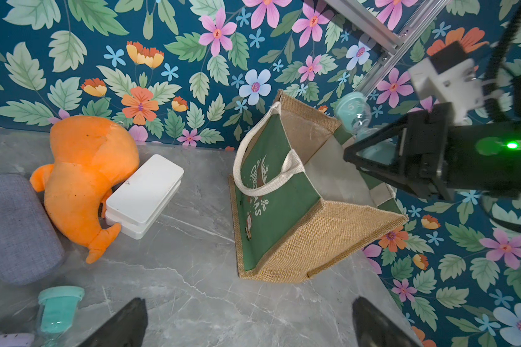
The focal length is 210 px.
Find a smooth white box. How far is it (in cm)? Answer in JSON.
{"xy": [144, 195], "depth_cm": 35.1}
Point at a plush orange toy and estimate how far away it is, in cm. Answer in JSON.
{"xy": [85, 181], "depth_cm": 31.0}
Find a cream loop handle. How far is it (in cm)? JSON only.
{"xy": [271, 181], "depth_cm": 30.6}
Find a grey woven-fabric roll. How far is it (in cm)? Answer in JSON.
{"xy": [14, 227], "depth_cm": 26.1}
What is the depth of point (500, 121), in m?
0.17
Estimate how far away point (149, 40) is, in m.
0.36
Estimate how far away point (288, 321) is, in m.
0.40
